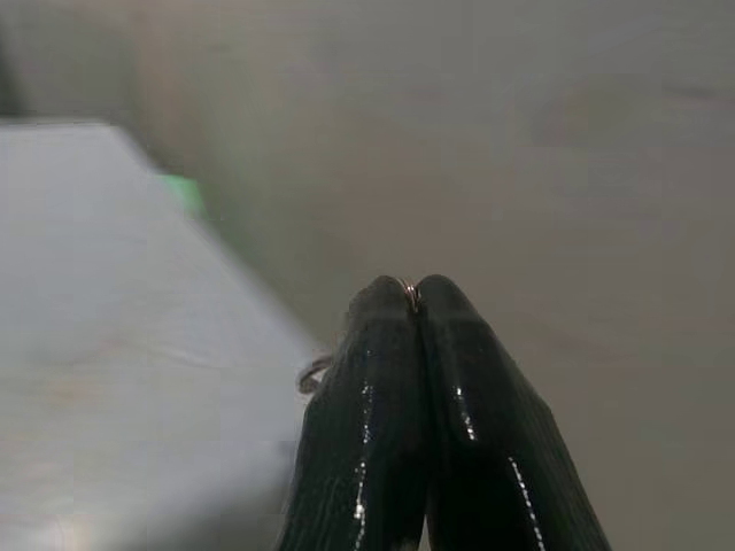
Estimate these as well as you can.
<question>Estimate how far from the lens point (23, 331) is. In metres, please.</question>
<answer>0.263 meters</answer>
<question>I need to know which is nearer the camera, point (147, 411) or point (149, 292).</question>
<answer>Point (147, 411)</answer>
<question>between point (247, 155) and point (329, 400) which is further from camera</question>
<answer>Point (247, 155)</answer>
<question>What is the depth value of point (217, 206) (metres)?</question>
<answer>0.964 meters</answer>
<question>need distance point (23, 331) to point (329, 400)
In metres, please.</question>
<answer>0.277 meters</answer>
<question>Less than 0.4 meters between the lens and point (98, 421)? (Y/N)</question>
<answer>Y</answer>
